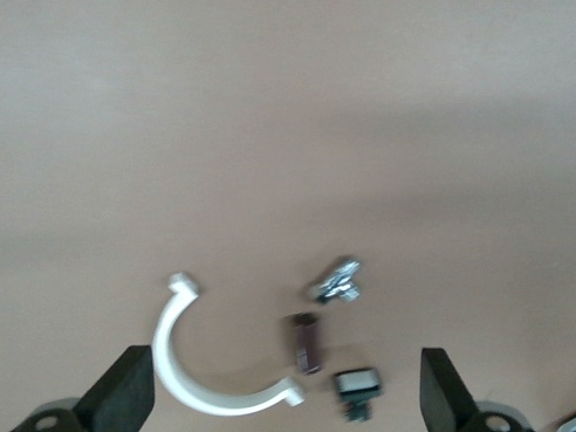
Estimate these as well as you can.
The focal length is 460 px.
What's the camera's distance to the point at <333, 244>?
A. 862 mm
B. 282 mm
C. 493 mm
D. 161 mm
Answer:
C. 493 mm
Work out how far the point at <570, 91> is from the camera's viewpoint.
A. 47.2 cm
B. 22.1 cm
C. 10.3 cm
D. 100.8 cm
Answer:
A. 47.2 cm
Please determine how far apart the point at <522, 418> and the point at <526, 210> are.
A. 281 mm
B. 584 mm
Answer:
A. 281 mm
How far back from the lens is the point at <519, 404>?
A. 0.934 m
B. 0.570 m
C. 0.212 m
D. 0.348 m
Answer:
B. 0.570 m
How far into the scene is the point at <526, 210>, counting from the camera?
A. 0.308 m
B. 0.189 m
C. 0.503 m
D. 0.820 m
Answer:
C. 0.503 m
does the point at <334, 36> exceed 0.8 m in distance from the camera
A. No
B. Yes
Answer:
A. No
